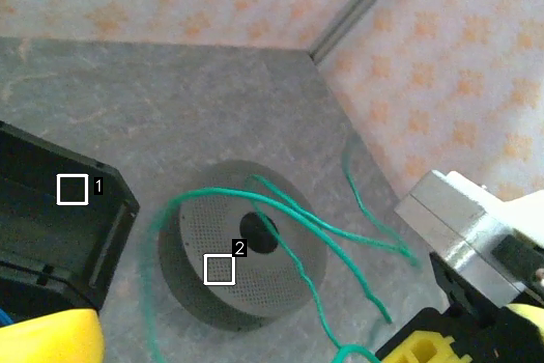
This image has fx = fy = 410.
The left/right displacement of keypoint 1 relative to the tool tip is 23.7 centimeters to the left.
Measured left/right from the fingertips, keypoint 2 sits 8.6 centimeters to the left.
